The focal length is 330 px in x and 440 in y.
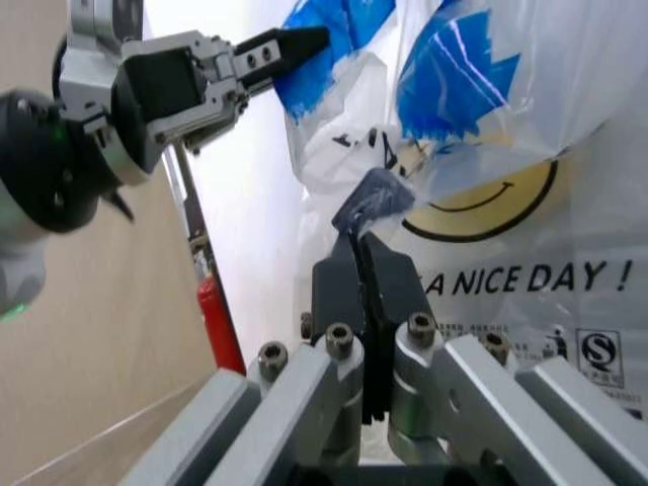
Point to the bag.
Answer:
(372, 196)

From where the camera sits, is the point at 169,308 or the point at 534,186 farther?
the point at 169,308

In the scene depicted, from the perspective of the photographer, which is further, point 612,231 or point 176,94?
point 612,231

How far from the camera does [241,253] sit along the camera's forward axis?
0.80 meters

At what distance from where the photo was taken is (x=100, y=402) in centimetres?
180.0

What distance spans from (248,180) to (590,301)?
1.911ft

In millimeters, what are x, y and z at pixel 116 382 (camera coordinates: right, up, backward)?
(-1150, -577, -1835)

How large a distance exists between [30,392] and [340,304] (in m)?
2.22

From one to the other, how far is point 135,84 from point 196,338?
203.8 cm

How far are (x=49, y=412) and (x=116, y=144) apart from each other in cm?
210.8

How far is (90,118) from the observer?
0.601 ft

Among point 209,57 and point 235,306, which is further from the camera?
point 235,306

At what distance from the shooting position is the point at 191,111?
0.18 m

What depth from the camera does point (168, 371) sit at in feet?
6.42

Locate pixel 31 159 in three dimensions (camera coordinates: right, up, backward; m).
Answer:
(-0.164, 0.037, -0.185)

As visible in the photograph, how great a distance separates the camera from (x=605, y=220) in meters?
0.24

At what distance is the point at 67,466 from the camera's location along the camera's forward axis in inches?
68.73

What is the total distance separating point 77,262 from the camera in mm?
1756
